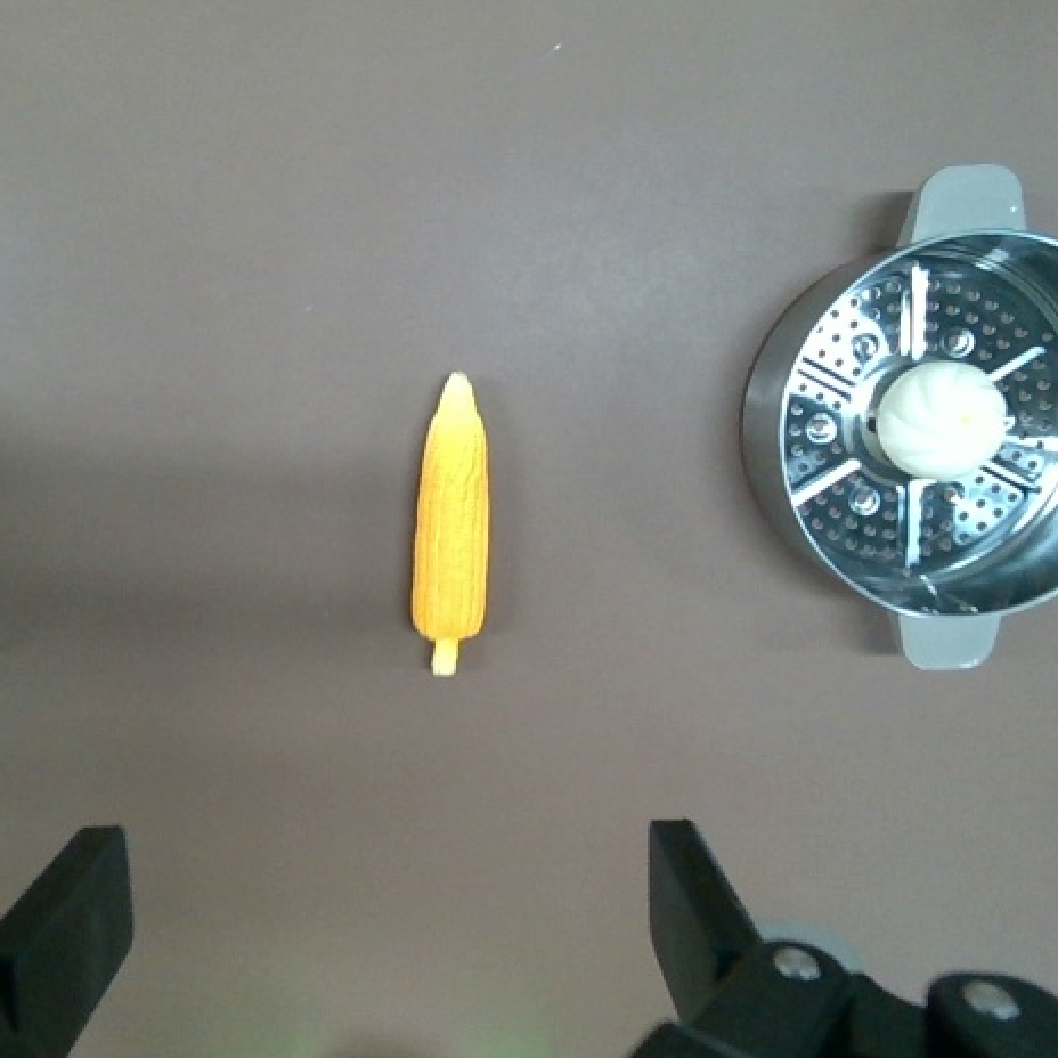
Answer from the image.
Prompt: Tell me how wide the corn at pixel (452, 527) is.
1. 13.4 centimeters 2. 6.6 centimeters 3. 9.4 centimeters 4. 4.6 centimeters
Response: 4. 4.6 centimeters

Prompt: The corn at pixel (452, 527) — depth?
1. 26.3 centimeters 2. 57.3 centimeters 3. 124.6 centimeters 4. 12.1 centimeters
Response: 2. 57.3 centimeters

